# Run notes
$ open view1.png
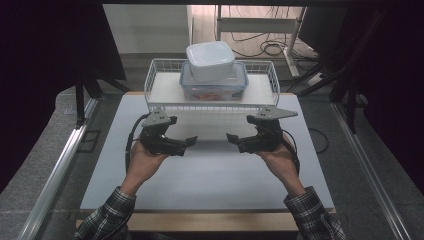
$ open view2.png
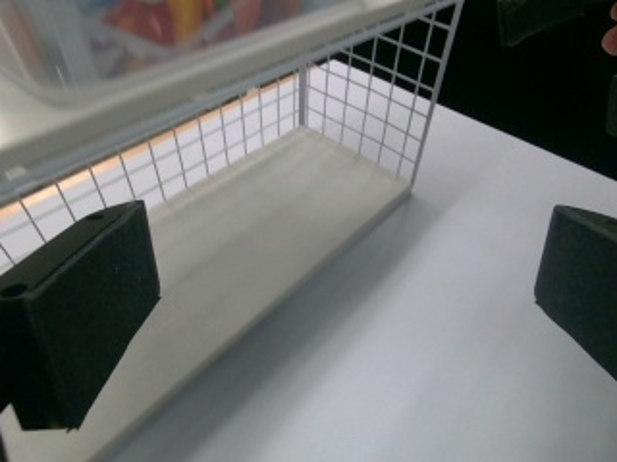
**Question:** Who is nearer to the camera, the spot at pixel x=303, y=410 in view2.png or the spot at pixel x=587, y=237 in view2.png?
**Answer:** the spot at pixel x=587, y=237 in view2.png

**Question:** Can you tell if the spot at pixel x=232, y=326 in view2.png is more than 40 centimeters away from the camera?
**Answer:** no

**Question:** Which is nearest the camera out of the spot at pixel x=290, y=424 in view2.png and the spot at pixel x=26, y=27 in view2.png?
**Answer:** the spot at pixel x=26, y=27 in view2.png

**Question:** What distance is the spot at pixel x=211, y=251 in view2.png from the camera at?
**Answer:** 34.8 centimeters

